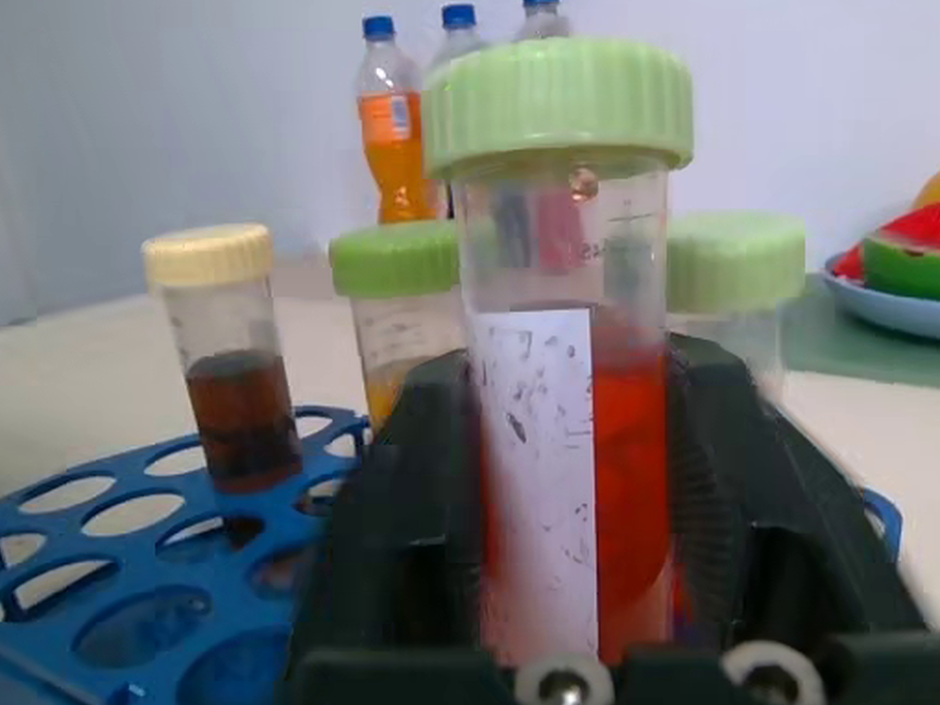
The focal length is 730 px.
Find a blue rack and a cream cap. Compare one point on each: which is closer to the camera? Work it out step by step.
Blue rack: at (117, 687), depth ≈ 13.4 cm
Cream cap: at (233, 253), depth ≈ 18.8 cm
Compare the depths: 13.4 < 18.8
Answer: blue rack
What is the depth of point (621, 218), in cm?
7.9
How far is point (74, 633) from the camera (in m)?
0.152
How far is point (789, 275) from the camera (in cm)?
11.0
